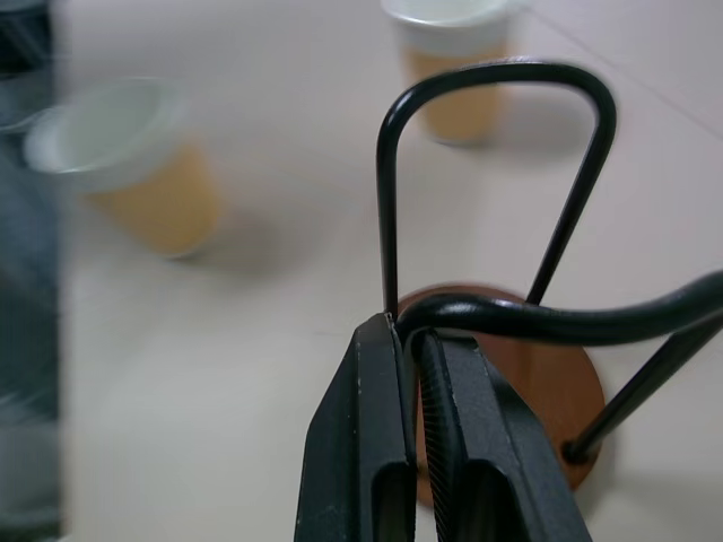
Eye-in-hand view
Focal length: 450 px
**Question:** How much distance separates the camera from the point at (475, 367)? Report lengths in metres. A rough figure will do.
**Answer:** about 0.07 metres

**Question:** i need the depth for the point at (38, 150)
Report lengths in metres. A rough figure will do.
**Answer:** about 0.22 metres

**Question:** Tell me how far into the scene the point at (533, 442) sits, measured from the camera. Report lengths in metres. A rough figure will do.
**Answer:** about 0.06 metres

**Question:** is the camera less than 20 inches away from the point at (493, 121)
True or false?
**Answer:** true

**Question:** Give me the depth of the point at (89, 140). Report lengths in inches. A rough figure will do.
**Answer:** about 9 inches

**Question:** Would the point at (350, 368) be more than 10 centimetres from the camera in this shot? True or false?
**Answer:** false

